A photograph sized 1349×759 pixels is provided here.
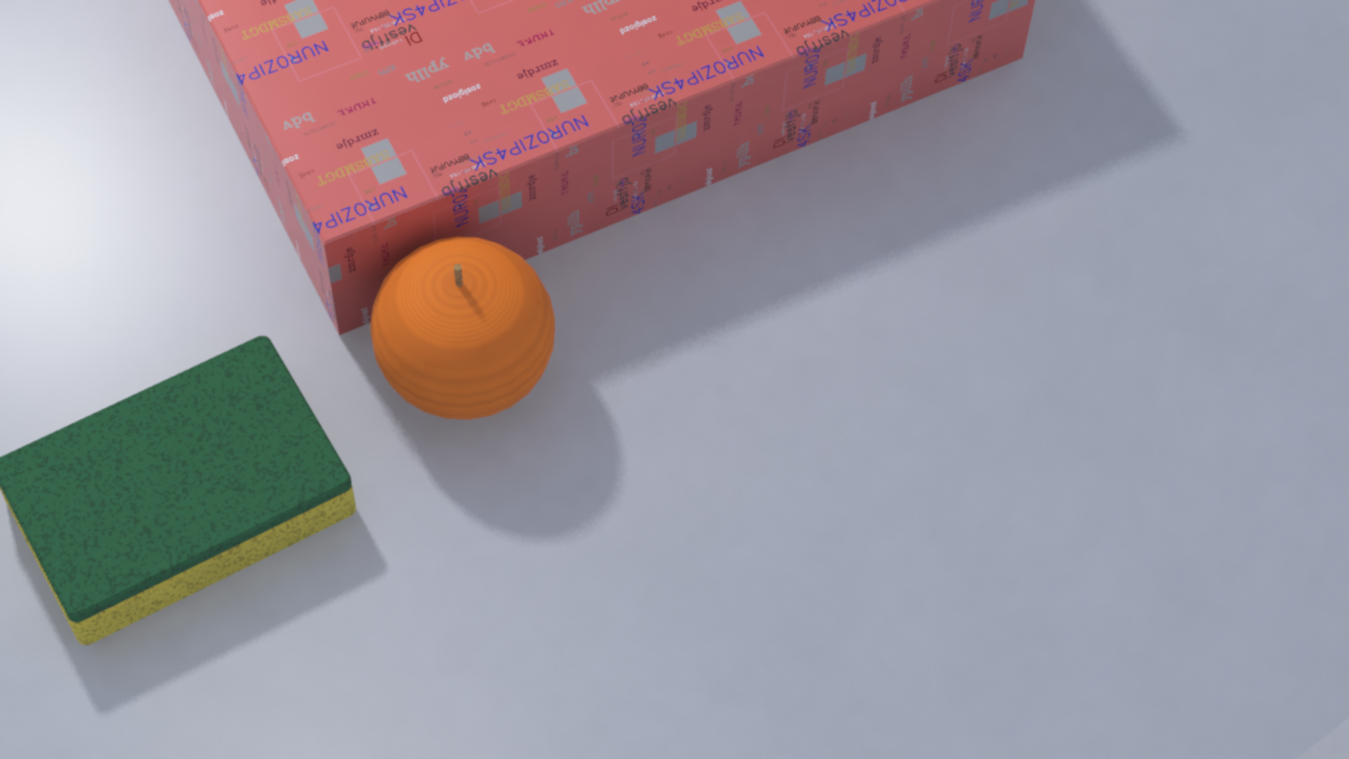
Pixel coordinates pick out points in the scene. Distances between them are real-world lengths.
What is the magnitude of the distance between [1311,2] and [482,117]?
0.32 metres

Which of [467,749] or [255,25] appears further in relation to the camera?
[255,25]

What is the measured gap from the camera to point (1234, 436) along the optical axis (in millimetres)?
924

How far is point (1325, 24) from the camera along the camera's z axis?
3.318 ft

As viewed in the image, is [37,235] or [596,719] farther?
[37,235]

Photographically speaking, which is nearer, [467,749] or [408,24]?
[467,749]

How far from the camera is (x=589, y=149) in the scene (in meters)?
0.91

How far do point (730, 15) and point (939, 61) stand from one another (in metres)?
0.09

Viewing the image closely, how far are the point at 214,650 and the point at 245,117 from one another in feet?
0.61

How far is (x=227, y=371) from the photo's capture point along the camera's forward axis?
90.0cm

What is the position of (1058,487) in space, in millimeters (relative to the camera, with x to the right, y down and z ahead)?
(128, 36, 913)

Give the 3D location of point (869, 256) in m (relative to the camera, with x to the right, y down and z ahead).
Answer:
(0.068, -0.043, 0.956)

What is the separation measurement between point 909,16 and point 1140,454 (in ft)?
0.56

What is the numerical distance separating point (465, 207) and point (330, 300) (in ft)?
0.19

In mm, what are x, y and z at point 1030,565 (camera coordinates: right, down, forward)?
(117, 61, 898)

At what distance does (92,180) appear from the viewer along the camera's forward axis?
96.5 cm

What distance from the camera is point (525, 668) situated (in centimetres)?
87.6

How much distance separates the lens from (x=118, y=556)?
2.840 feet

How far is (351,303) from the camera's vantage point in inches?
36.30

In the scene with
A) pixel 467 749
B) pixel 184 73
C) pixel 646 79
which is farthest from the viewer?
pixel 184 73

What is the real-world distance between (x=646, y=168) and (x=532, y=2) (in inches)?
2.70

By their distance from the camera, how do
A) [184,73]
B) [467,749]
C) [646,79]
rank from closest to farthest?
[467,749] < [646,79] < [184,73]

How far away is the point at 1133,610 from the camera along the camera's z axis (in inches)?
35.07
